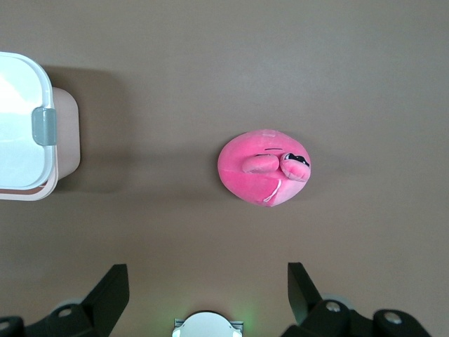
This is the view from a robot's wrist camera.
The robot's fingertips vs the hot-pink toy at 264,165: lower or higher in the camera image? Lower.
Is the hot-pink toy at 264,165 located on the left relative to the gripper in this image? No.
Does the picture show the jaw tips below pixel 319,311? No.
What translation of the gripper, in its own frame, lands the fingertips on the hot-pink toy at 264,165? 7.5 centimetres right, 3.4 centimetres up, 28.0 centimetres forward.
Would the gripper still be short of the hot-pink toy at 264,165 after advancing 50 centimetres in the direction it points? No.
